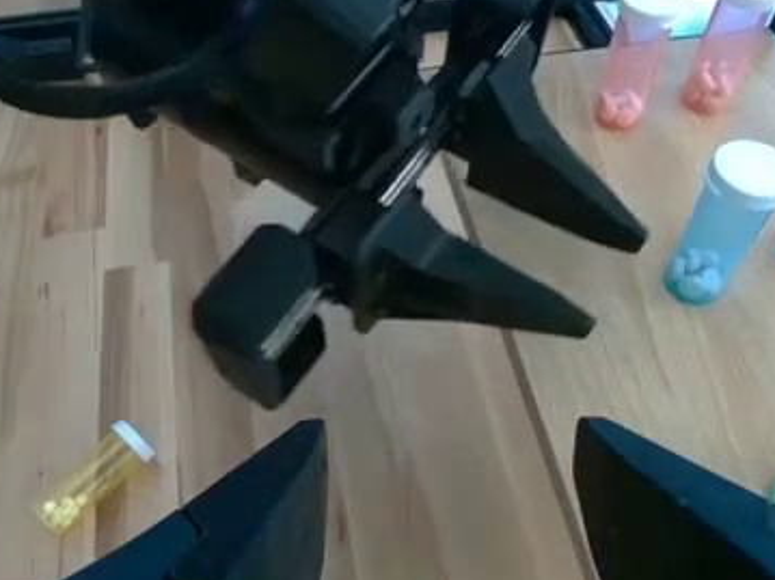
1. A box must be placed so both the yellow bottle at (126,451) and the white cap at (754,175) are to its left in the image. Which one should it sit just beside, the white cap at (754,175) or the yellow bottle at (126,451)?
The white cap.
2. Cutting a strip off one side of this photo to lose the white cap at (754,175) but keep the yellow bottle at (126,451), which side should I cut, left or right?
Right.
